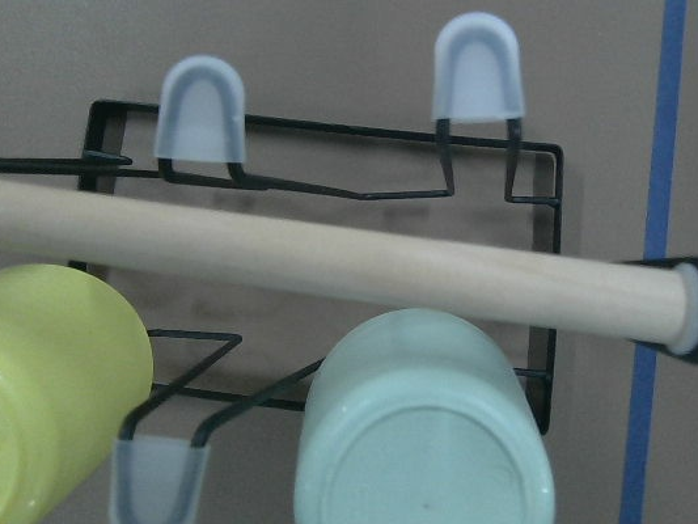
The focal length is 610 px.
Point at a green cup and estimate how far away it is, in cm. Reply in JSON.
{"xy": [423, 432], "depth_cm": 13.1}
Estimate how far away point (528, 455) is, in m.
0.132
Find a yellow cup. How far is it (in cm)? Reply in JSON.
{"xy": [56, 392], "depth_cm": 14.9}
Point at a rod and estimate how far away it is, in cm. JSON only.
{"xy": [384, 262], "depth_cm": 11.4}
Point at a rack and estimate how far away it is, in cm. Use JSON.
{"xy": [557, 233], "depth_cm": 28.7}
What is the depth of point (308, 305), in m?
0.292
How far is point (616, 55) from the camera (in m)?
0.297
